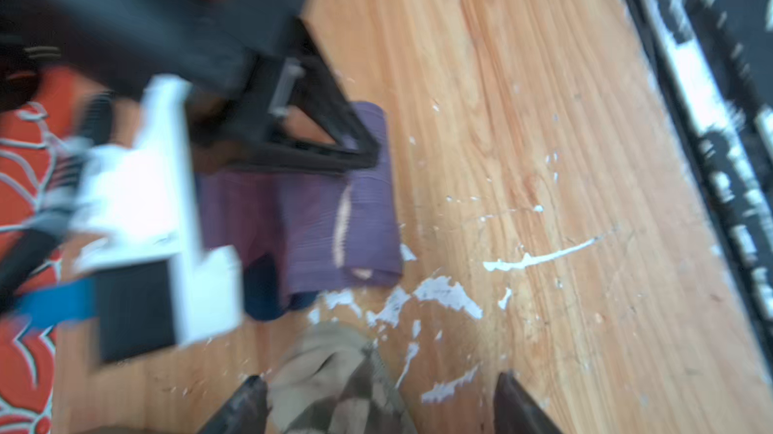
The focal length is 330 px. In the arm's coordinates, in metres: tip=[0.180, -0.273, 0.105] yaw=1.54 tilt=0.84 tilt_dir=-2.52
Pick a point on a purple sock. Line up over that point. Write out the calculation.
Purple sock: pixel (343, 226)
Going straight down, the gripper lands at: (471, 335)
Gap right in the picture: about -0.062 m
Gap up in the picture: about 0.055 m
Picture right, in the arm's axes = (cos(yaw), sin(yaw)) = (cos(1.54), sin(1.54)) = (0.031, 1.000)
Picture up, in the arm's axes = (-sin(yaw), cos(yaw)) = (-1.000, 0.031)
Move = gap right * picture right + gap up * picture up = -0.062 * (0.031, 1.000) + 0.055 * (-1.000, 0.031) = (-0.057, -0.060) m
Goal = tip + move = (0.180, -0.273) + (-0.057, -0.060) = (0.123, -0.333) m
Length of the move = sqrt((-0.057)^2 + (-0.060)^2) = 0.083 m
Already lined up (within 0.02 m)? 0.083 >= 0.02, so no
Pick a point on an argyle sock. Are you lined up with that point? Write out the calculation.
Argyle sock: pixel (354, 429)
Going straight down, the gripper lands at: (471, 335)
Gap right in the picture: about -0.067 m
Gap up in the picture: about -0.053 m
Picture right, in the arm's axes = (cos(yaw), sin(yaw)) = (cos(1.54), sin(1.54)) = (0.031, 1.000)
Picture up, in the arm's axes = (-sin(yaw), cos(yaw)) = (-1.000, 0.031)
Move = gap right * picture right + gap up * picture up = -0.067 * (0.031, 1.000) + (-0.053) * (-1.000, 0.031) = (0.051, -0.069) m
Goal = tip + move = (0.180, -0.273) + (0.051, -0.069) = (0.231, -0.342) m
Length of the move = sqrt(0.051^2 + (-0.069)^2) = 0.086 m
Lined up (within 0.02 m)? 0.086 >= 0.02, so no
